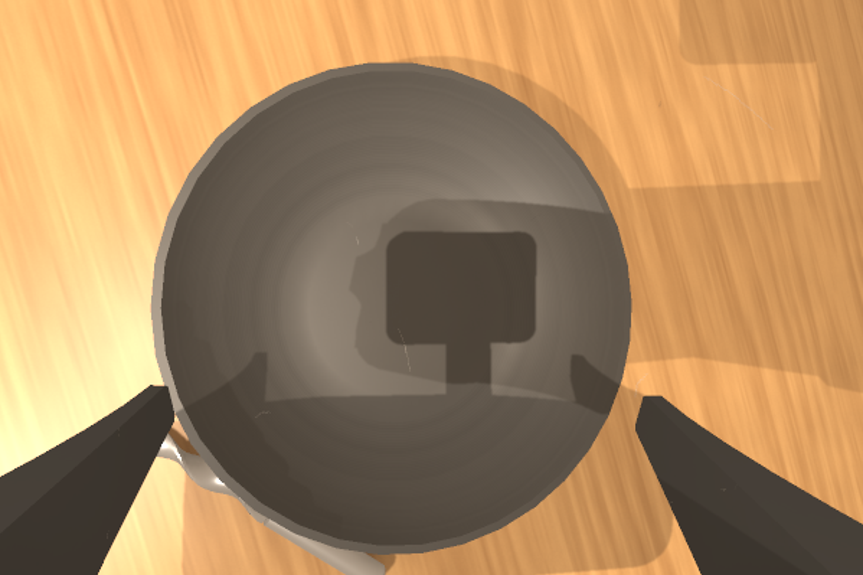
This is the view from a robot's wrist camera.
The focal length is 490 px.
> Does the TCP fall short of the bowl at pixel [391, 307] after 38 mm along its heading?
Yep.
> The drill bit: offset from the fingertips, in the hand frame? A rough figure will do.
Left by 25 mm, down by 100 mm, forward by 34 mm.
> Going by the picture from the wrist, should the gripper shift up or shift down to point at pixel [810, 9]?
Up.
